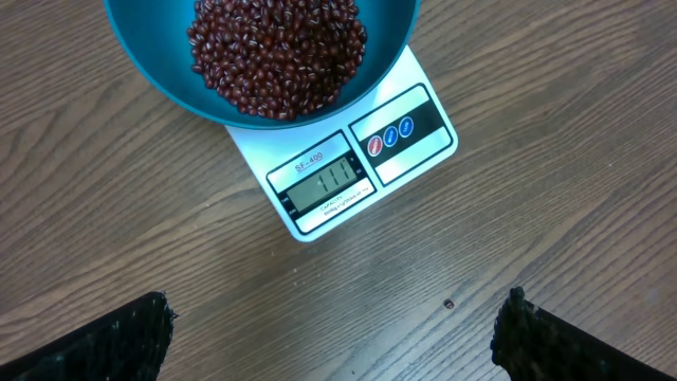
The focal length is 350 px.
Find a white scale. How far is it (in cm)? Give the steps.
Position in the image: (330, 164)
Edges: (262, 188), (431, 86)
Size in pixels = sqrt((431 - 262)^2 + (188 - 86)^2) = 197 px
Physical size ≈ 15.2 cm
Distance = focal length * physical size / size in pixels = 350 * 15.2 / 197 = 27.0 cm
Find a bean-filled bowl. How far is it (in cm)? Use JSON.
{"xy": [267, 64], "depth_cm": 22.3}
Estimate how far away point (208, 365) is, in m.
0.274
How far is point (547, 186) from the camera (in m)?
0.295
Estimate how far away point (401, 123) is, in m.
0.267
